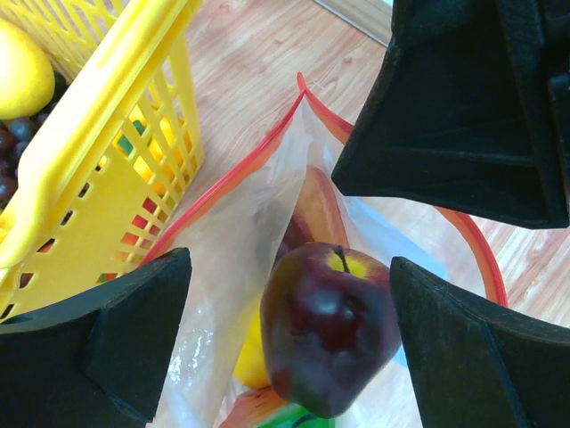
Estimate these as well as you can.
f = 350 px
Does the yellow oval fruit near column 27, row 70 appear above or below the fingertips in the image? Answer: The yellow oval fruit near column 27, row 70 appears above the fingertips in the image.
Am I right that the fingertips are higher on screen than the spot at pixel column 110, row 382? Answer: Yes.
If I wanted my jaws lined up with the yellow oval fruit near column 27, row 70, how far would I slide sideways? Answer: From here, 21.8 cm left.
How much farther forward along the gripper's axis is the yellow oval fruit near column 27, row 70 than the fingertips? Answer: 18.4 cm along the approach axis.
